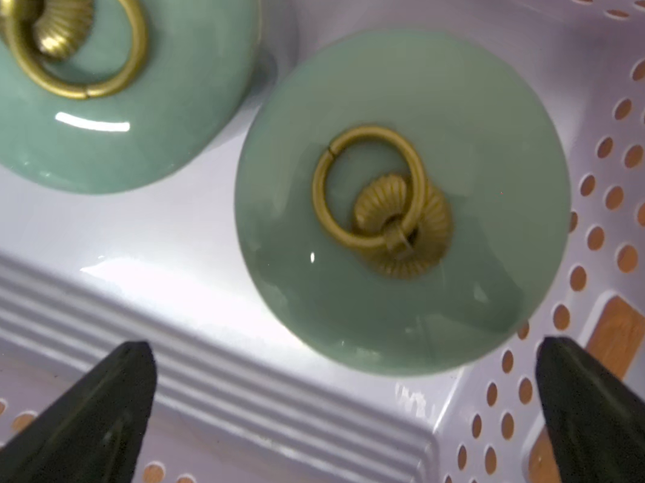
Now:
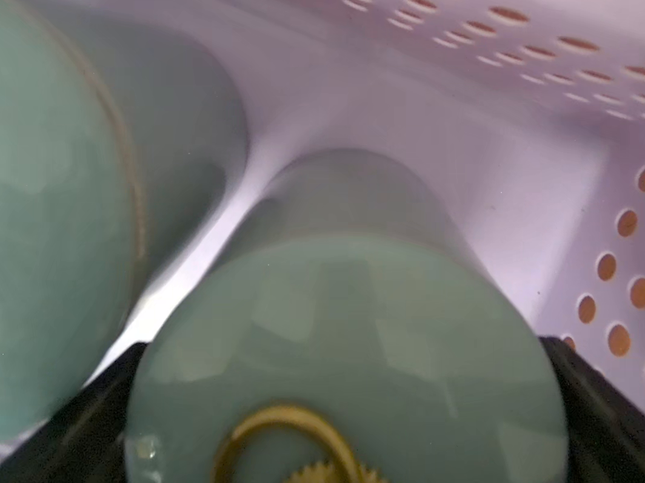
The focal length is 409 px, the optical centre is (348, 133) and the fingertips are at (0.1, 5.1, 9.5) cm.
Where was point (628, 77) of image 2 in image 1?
out of view
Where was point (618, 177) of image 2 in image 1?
[616, 77]
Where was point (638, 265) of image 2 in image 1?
[630, 138]
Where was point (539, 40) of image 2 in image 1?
out of view
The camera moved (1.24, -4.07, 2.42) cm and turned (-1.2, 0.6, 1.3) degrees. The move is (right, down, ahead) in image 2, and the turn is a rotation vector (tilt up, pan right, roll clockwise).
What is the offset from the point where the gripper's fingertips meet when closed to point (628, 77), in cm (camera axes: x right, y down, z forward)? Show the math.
Same point in image 1: out of view, so can't triangulate
Depth ≈ 8.7 cm
Right of the camera = (x − centre x) × depth ÷ focal length = (628 − 348) × 8.7 ÷ 409 = 6.0 cm
Down from the camera = (y − centre y) × depth ÷ focal length = (77 − 133) × 8.7 ÷ 409 = -1.2 cm
Offset = (right, down, depth) − fingertips = (6.0, -1.2, 8.7) − (0.1, 5.1, 9.5) = (5.9, -6.3, -0.8) cm
Would the fingertips close on that exact spot? no
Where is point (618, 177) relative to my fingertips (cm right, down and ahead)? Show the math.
Same point in image 1: (616, 77)
Lens distortion: small
With the camera's turn undone = (616, 77) rotated by (1.2, -0.6, -1.3) degrees = (609, 63)
Parallax in y = 63 − 177 = -114 px
Pixels from centre = 63 − 133 = -70 px
Depth = (focal length × move down − pixels from centre × move ahead) ÷ parallax = (409 × (-4.07) − (-70) × 2.42) ÷ (-114) = (-1664.63 − (-169.4)) ÷ (-114) = -1495.23 ÷ (-114) = 13.1 cm
Right of the camera = (x − centre x) × depth ÷ focal length = (618 − 348) × 13.1 ÷ 409 = 8.6 cm
Down from the camera = (y − centre y) × depth ÷ focal length = (177 − 133) × 13.1 ÷ 409 = 1.4 cm
Offset = (right, down, depth) − fingertips = (8.6, 1.4, 13.1) − (0.1, 5.1, 9.5) = (8.5, -3.7, 3.6) cm
Would the fingertips close on that exact spot? no
